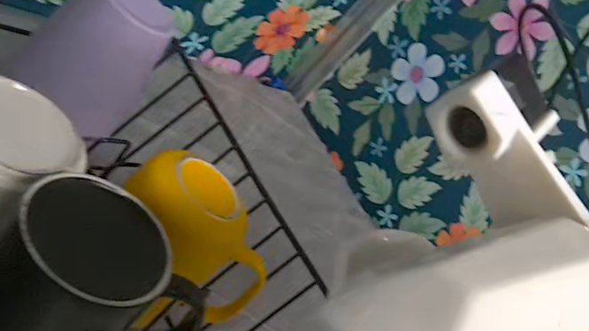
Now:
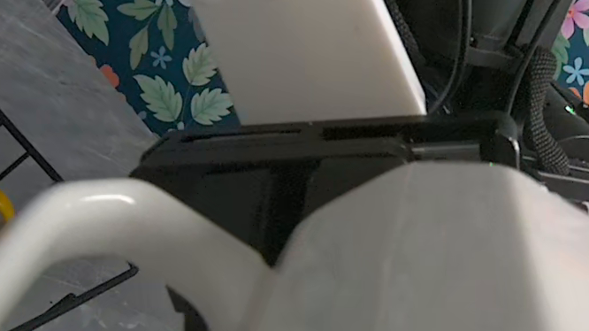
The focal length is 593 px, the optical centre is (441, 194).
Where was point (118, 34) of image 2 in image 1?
[346, 126]
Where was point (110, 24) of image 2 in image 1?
[341, 117]
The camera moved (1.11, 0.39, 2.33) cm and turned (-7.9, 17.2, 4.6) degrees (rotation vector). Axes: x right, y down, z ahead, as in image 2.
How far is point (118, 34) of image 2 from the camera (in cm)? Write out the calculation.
In image 1: (346, 126)
Lens distortion: small, but non-square pixels can throw off triangulation
Estimated depth ≈ 82.8 cm
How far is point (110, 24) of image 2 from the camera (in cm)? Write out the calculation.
In image 1: (341, 117)
Lens distortion: small, but non-square pixels can throw off triangulation
Estimated depth ≈ 82.6 cm
